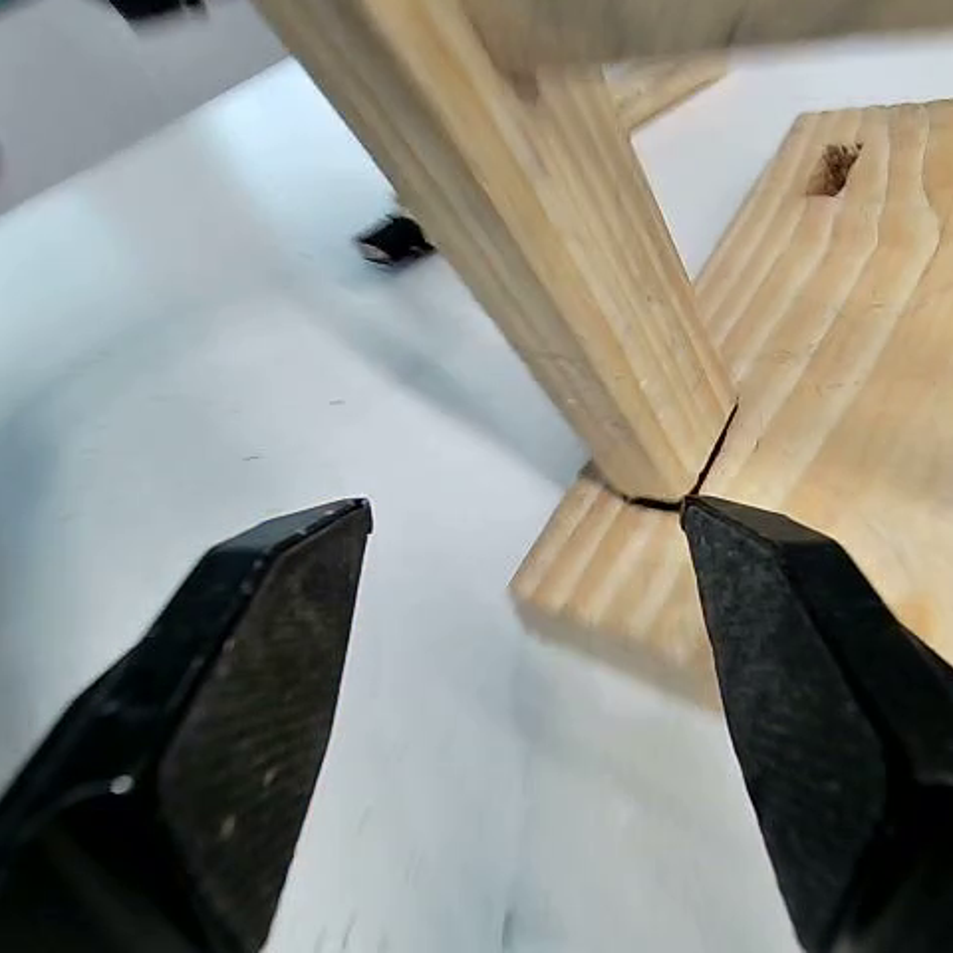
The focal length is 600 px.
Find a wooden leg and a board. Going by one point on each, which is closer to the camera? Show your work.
Wooden leg: at (519, 173), depth: about 10.5 cm
Board: at (922, 308), depth: about 16.3 cm
Comparison: 10.5 < 16.3
Closer to the camera: wooden leg
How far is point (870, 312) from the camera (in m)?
0.169
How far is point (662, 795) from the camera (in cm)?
12.3
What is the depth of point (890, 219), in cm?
19.0
